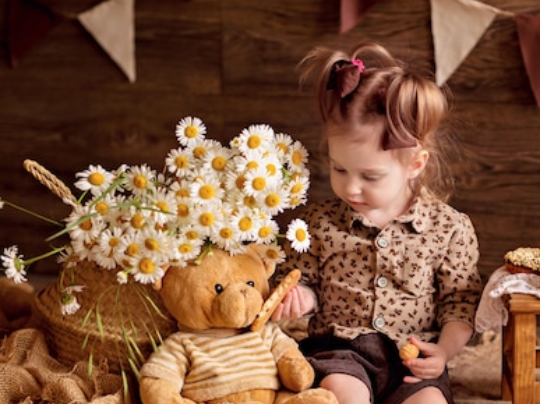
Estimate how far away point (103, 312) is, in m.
1.854
